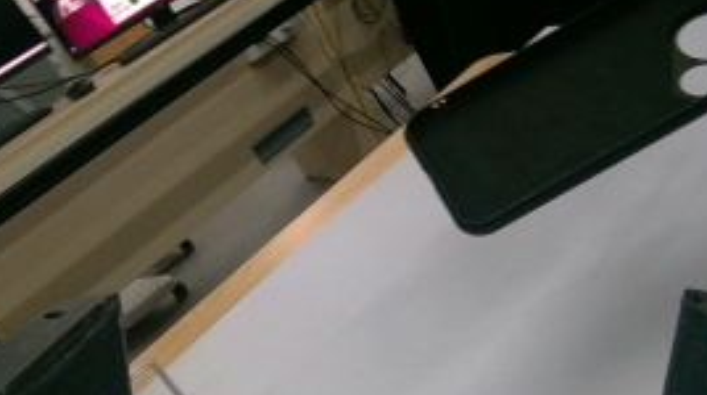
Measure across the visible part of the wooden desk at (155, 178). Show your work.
Actual size ≈ 42.1 cm
Opposite edges: (95, 92), (192, 230)
Size in the image = sqrt((192 - 95)^2 + (230 - 92)^2) = 169 px
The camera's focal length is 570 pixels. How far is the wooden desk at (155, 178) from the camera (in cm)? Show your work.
Depth = focal length * actual size / size in the image = 570 * 42.1 / 169 = 142.0 cm
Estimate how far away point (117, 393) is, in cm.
8.9
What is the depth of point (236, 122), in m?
1.573
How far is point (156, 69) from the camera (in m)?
1.388
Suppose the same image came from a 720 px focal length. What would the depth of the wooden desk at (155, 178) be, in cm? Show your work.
Depth = focal length * actual size / size in the image = 720 * 42.1 / 169 = 179.4 cm
